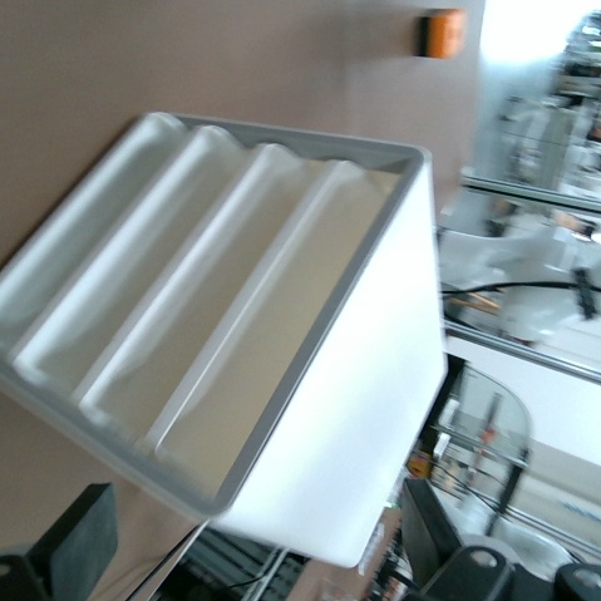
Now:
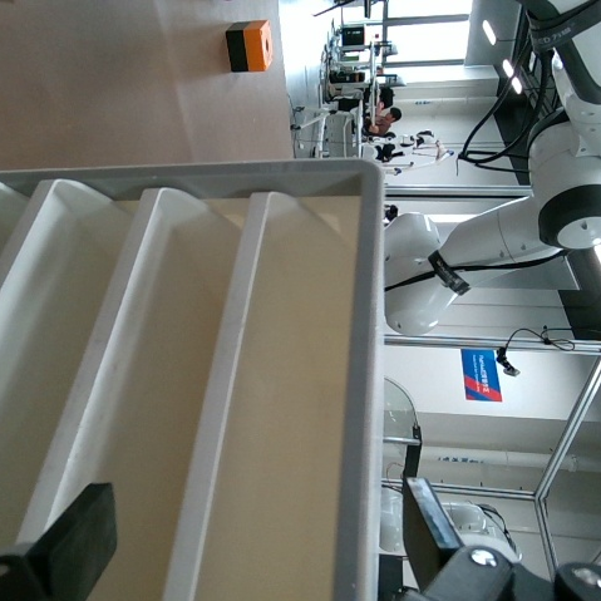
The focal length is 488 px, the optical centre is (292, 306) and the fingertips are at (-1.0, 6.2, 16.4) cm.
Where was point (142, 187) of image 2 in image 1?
[262, 141]
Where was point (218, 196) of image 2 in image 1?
[313, 158]
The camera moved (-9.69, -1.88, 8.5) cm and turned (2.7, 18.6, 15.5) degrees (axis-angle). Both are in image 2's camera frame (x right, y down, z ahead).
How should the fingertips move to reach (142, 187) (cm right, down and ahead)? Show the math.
Same point in image 1: (262, 141)
Lens distortion: small
With the camera's turn undone = (262, 141) rotated by (-2.7, -18.6, -15.5) degrees = (52, 190)
Disparity in x = 52 - 142 = -90 px
Pixels from centre = 52 - 292 = -240 px
Depth = (focal length * move right - pixels from centre * move ahead) / disparity = (488 * (-9.69) - (-240) * 8.5) / (-90) = (-4728.72 - (-2040)) / (-90) = -2688.72 / (-90) = 29.9 cm
Right of the camera = (x - centre x) * depth / focal length = (142 - 292) * 29.9 / 488 = -9.2 cm
Down from the camera = (y - centre y) * depth / focal length = (187 - 306) * 29.9 / 488 = -7.3 cm
From the fingertips = (right, down, depth) - fingertips = (-9.2, -7.3, 29.9) - (-1.0, 6.2, 16.4) = (-8.2, -13.5, 13.5) cm
Between the fingers? no
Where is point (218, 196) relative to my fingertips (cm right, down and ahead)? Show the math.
Same point in image 1: (313, 158)
Lens distortion: small
With the camera's turn undone = (313, 158) rotated by (-2.7, -18.6, -15.5) degrees = (114, 197)
Disparity in x = 114 - 218 = -104 px
Pixels from centre = 114 - 292 = -178 px
Depth = (focal length * move right - pixels from centre * move ahead) / disparity = (488 * (-9.69) - (-178) * 8.5) / (-104) = (-4728.72 - (-1513)) / (-104) = -3215.72 / (-104) = 30.9 cm
Right of the camera = (x - centre x) * depth / focal length = (218 - 292) * 30.9 / 488 = -4.7 cm
Down from the camera = (y - centre y) * depth / focal length = (196 - 306) * 30.9 / 488 = -7.0 cm
From the fingertips = (right, down, depth) - fingertips = (-4.7, -7.0, 30.9) - (-1.0, 6.2, 16.4) = (-3.7, -13.2, 14.5) cm
Between the fingers? no
